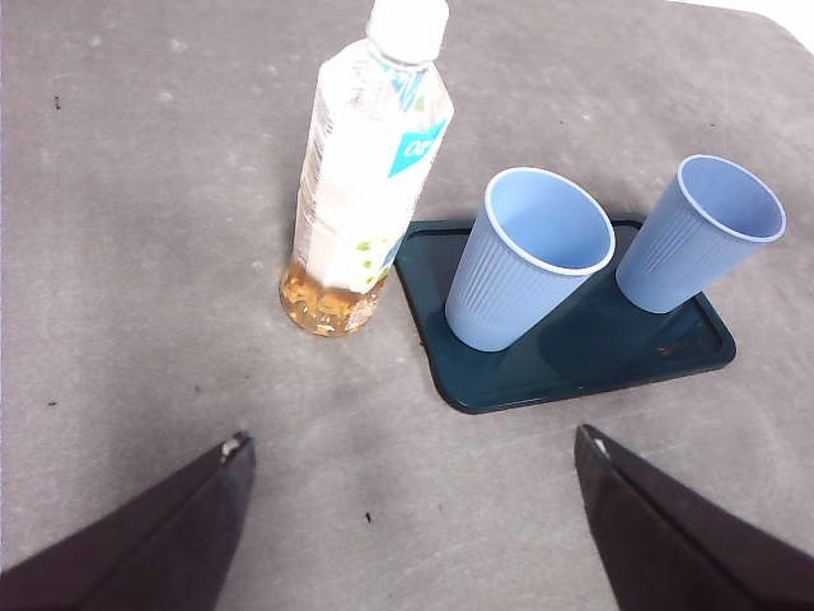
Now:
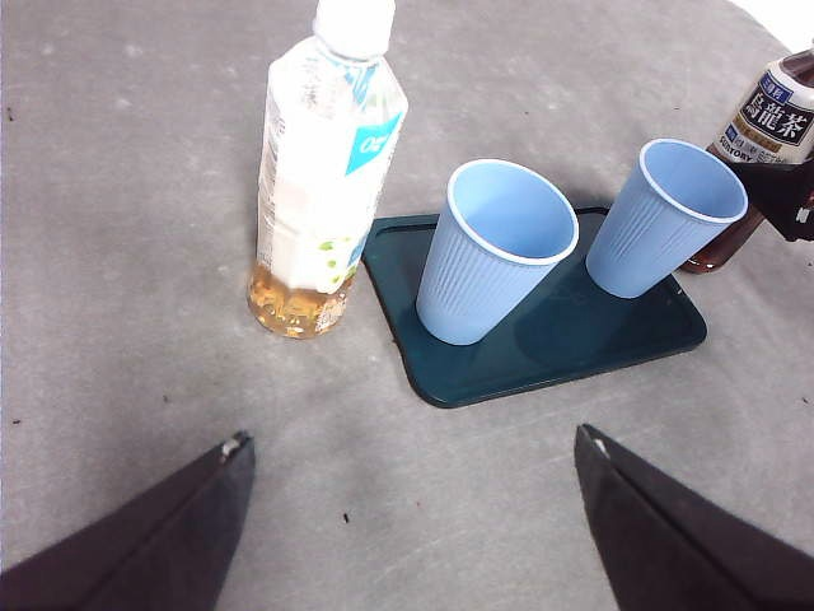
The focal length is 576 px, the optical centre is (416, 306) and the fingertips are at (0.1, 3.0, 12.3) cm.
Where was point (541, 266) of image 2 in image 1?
[574, 277]
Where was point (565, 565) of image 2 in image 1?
[585, 578]
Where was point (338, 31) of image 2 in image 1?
[393, 34]
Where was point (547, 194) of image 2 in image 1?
[584, 204]
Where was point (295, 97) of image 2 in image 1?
[344, 98]
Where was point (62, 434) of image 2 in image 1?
[96, 418]
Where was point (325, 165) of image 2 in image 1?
[368, 166]
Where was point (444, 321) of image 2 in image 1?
[473, 327]
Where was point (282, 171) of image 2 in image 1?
[325, 170]
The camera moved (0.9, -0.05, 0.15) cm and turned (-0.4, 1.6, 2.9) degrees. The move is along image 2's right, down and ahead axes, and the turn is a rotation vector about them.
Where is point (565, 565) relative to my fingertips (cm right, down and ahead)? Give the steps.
Match in image 1: (585, 578)
Lens distortion: small
With the camera's turn undone = (585, 578) rotated by (0.4, -1.6, -2.9) degrees = (580, 563)
Shift in x = 580 - 565 = 15 px
Pixels from centre = 580 - 416 = 164 px
Depth = (focal length * move right - pixels from centre * move ahead) / shift = (576 * 0.9 - 164 * 0.15) / 15 = (518.4 - 24.6) / 15 = 493.8 / 15 = 32.9 cm
Right of the camera = (x - centre x) * depth / focal length = (565 - 416) * 32.9 / 576 = 8.5 cm
Down from the camera = (y - centre y) * depth / focal length = (565 - 306) * 32.9 / 576 = 14.8 cm
From the fingertips = (right, down, depth) - fingertips = (8.5, 14.8, 32.9) - (0.1, 3.0, 12.3) = (8.4, 11.8, 20.6) cm
Between the fingers? no
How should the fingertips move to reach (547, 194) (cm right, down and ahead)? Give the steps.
Match in image 1: (584, 204)
Lens distortion: small
With the camera's turn undone = (584, 204) rotated by (0.4, -1.6, -2.9) degrees = (561, 193)
Shift in x = 561 - 547 = 14 px
Pixels from centre = 561 - 416 = 145 px
Depth = (focal length * move right - pixels from centre * move ahead) / shift = (576 * 0.9 - 145 * 0.15) / 14 = (518.4 - 21.75) / 14 = 496.65 / 14 = 35.5 cm
Right of the camera = (x - centre x) * depth / focal length = (547 - 416) * 35.5 / 576 = 8.1 cm
Down from the camera = (y - centre y) * depth / focal length = (194 - 306) * 35.5 / 576 = -6.9 cm
From the fingertips = (right, down, depth) - fingertips = (8.1, -6.9, 35.5) - (0.1, 3.0, 12.3) = (8.0, -9.9, 23.2) cm
Between the fingers? no
